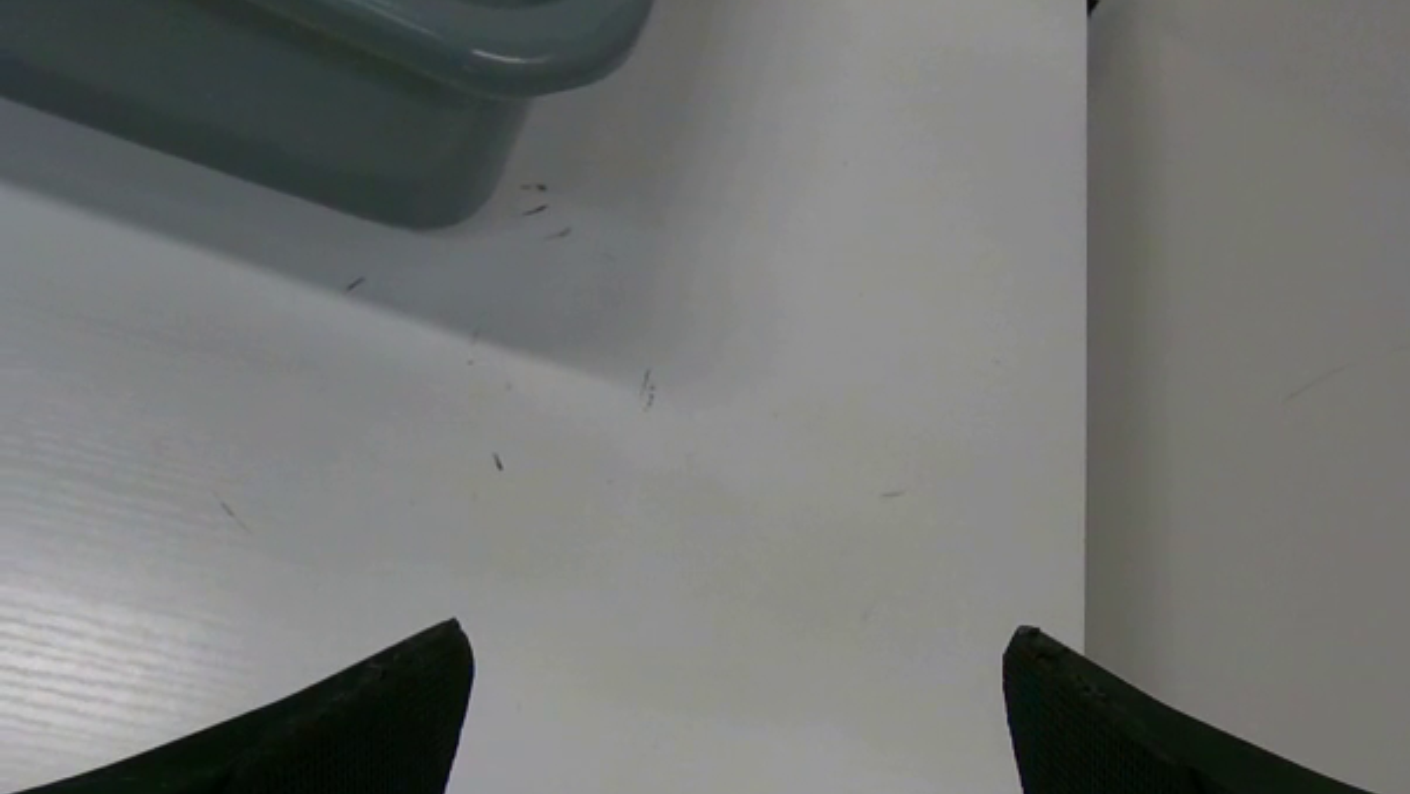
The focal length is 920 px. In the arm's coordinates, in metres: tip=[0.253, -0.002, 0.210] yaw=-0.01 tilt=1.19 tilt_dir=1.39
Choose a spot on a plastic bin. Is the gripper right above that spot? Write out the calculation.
Plastic bin: at (366, 94)
Going straight down, the gripper lands at: (540, 727)
Error right in the image ≈ -0.078 m
Error up in the image ≈ 0.176 m
Image right, in the arm's axes = (cos(yaw), sin(yaw)) = (cos(-0.01), sin(-0.01)) = (1.000, -0.010)
Image up, in the arm's axes = (-sin(yaw), cos(yaw)) = (0.010, 1.000)
Move = error right × image right + error up × image up = -0.078 × (1.000, -0.010) + 0.176 × (0.010, 1.000) = (-0.076, 0.177) m
Goal = tip + move = (0.253, -0.002) + (-0.076, 0.177) = (0.177, 0.175) m
Distance to move = √((-0.076)² + 0.177²) = 0.193 m
Lined up (within 0.02 m)? 0.193 ≥ 0.02, so no
